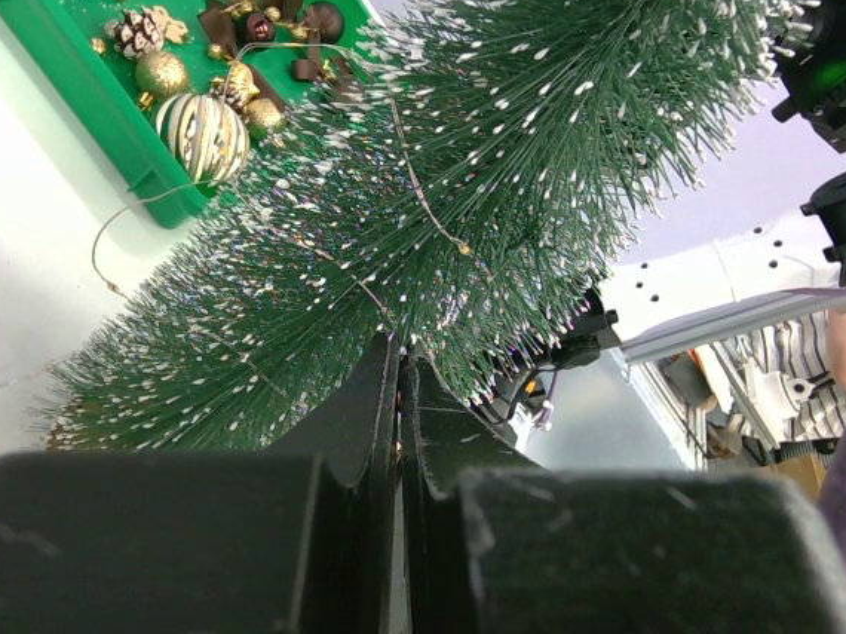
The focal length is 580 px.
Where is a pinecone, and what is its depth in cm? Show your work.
Position in the image: (137, 36)
Opposite edges: (113, 44), (157, 22)
Size in pixels = √((157 - 113)² + (44 - 22)²) = 49 px
True size ≈ 3.6 cm
Distance = focal length × true size / size in pixels = 580 × 3.6 / 49 = 42.6 cm
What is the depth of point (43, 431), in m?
0.315
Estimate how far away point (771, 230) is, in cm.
51.3
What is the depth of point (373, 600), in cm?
7.1
